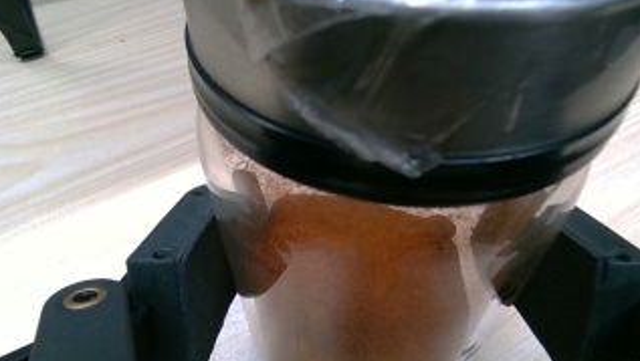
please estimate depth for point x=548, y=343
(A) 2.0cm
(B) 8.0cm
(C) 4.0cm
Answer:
B
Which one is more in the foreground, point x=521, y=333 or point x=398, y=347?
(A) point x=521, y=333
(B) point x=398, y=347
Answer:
B
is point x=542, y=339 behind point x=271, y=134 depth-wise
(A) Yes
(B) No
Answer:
A
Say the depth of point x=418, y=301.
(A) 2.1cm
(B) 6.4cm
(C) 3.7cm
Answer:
B
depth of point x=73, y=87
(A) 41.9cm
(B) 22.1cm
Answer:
B
